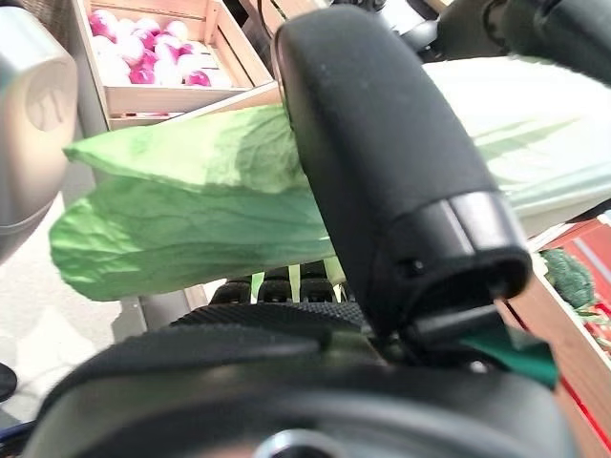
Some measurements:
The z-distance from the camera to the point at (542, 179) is 8.5 cm.
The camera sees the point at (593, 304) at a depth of 44.8 cm.
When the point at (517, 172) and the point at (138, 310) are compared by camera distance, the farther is the point at (138, 310).
